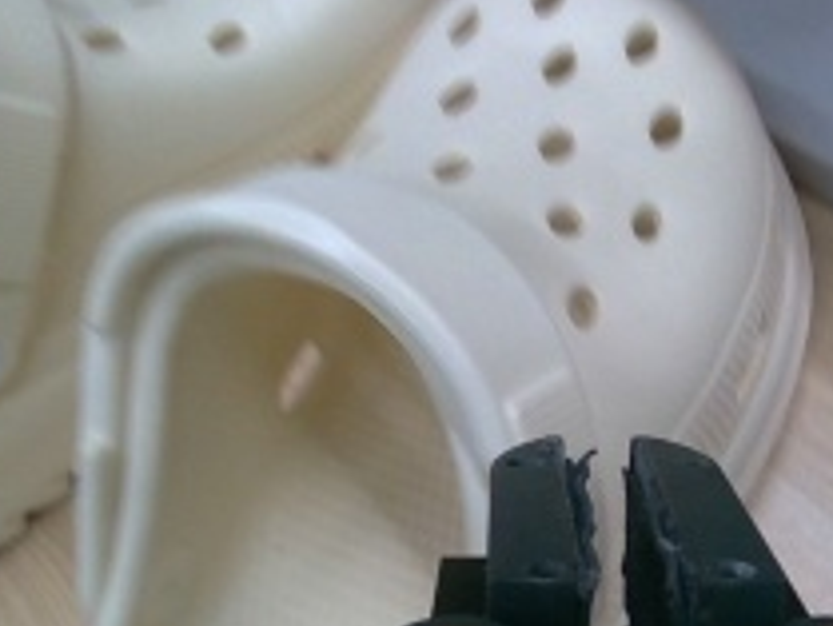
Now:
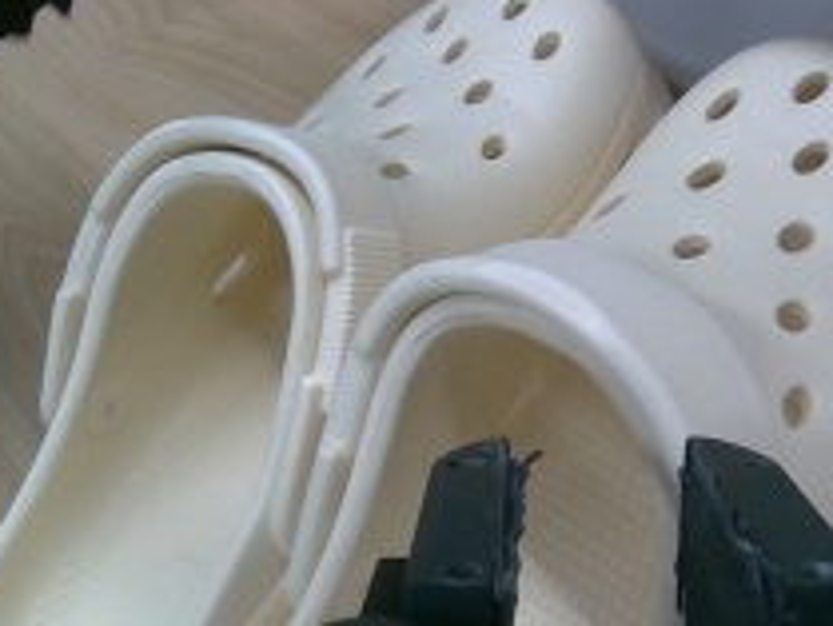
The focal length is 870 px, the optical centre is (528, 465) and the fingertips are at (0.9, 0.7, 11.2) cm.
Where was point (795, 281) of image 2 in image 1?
[560, 185]
